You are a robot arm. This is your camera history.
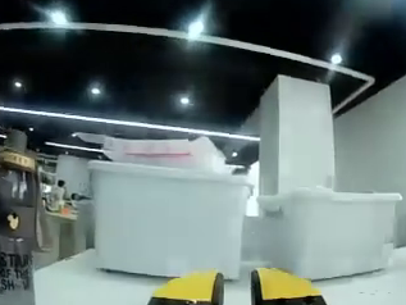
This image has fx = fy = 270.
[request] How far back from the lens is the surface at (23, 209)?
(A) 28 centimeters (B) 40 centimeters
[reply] (A) 28 centimeters
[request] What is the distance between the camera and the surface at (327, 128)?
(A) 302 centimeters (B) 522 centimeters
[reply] (A) 302 centimeters
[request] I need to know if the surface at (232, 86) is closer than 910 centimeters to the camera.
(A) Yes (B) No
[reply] (A) Yes
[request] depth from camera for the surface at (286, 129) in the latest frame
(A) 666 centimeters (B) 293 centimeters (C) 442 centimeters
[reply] (B) 293 centimeters
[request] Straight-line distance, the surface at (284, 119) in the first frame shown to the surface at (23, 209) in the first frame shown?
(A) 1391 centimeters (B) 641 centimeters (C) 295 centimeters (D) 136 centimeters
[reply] (C) 295 centimeters
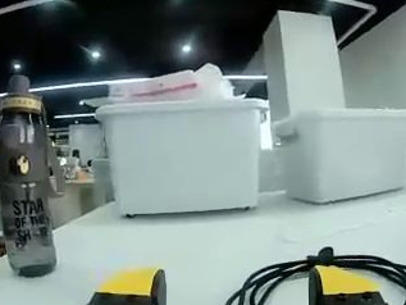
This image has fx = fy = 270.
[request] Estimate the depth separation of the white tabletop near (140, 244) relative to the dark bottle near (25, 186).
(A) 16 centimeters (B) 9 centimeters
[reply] (A) 16 centimeters
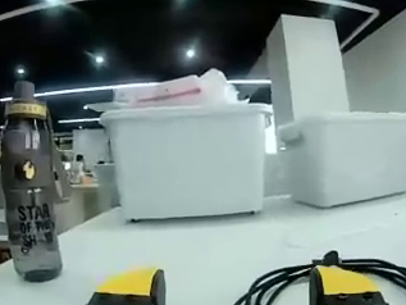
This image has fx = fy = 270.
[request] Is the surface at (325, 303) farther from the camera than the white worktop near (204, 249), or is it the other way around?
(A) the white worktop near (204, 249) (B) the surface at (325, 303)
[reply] (A) the white worktop near (204, 249)
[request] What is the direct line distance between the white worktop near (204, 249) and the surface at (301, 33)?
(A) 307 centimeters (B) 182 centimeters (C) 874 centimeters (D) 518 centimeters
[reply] (A) 307 centimeters
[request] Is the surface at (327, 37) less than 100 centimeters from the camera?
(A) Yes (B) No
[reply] (B) No
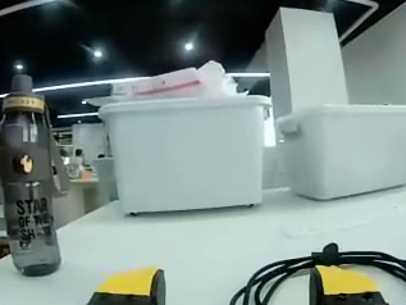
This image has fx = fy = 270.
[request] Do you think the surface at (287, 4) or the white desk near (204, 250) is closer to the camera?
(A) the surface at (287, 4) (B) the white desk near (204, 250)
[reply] (B) the white desk near (204, 250)
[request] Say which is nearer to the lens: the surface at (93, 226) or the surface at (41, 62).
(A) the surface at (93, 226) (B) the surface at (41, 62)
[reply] (A) the surface at (93, 226)
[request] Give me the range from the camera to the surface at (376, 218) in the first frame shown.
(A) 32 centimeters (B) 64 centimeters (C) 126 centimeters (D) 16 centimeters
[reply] (B) 64 centimeters
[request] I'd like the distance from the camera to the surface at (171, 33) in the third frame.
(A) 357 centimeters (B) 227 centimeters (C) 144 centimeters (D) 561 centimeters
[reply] (A) 357 centimeters
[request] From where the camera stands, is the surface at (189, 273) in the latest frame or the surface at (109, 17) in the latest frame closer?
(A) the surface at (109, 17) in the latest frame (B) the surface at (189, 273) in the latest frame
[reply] (B) the surface at (189, 273) in the latest frame
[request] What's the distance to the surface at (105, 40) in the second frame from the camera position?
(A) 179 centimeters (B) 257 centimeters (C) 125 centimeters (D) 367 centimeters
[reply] (D) 367 centimeters
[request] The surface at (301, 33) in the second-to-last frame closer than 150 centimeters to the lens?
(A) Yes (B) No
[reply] (B) No
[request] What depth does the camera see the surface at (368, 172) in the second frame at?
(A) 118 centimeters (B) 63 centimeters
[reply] (B) 63 centimeters
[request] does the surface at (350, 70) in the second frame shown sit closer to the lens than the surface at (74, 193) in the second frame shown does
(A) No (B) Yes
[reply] (A) No
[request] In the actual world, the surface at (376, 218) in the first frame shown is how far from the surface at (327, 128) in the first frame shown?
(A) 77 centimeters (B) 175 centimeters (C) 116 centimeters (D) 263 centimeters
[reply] (D) 263 centimeters
